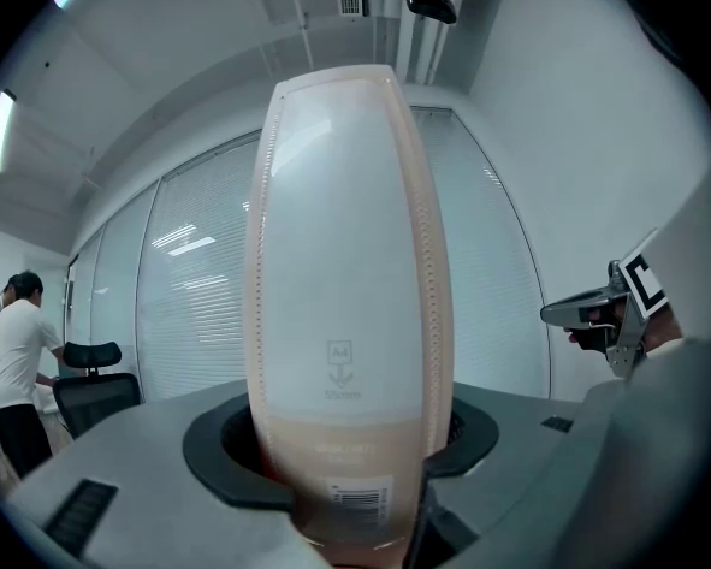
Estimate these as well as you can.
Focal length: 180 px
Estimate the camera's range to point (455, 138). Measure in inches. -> Around 32.8 in.
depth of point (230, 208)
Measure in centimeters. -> Around 76.3 cm.
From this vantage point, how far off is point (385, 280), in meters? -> Around 0.067 m.
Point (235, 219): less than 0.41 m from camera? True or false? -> False.
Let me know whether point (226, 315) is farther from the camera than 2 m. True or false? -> False.
